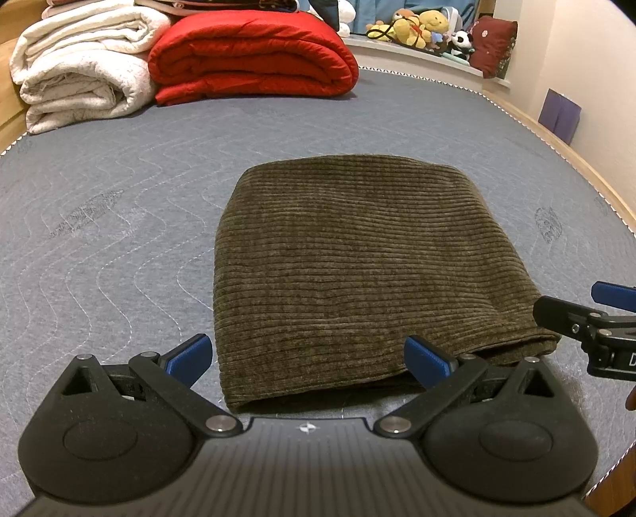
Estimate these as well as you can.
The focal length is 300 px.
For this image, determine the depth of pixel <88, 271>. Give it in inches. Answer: 11.1 inches.
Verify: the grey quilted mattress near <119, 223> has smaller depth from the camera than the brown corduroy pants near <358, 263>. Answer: no
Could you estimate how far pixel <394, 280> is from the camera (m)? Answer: About 0.240 metres from the camera.
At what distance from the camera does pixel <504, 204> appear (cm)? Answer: It's about 45.6 centimetres away.
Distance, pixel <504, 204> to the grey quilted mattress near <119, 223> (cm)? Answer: Around 62.1 centimetres.
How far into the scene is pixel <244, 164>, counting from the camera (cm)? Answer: I'd estimate 45.2 centimetres.
